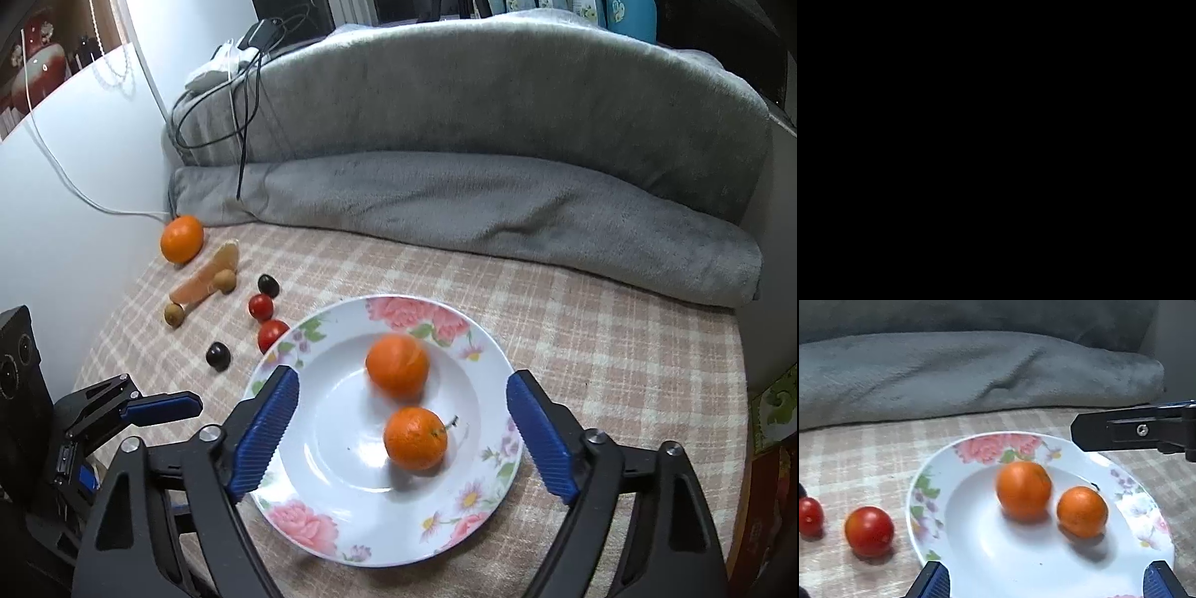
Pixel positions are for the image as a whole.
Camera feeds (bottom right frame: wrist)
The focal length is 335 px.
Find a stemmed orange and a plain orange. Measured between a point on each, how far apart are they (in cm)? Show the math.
Stemmed orange: at (1082, 512), depth ≈ 22.3 cm
Plain orange: at (1024, 491), depth ≈ 22.1 cm
Offset in the image plane ≈ 4.1 cm
Depth offset = 22.3 - 22.1 = 0.2 cm
Total distance = √(offset in the image plane² + depth offset²) = √(4.1² + 0.2²) = 4.1 cm
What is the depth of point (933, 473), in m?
0.215
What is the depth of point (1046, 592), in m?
0.193
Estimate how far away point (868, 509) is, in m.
0.181
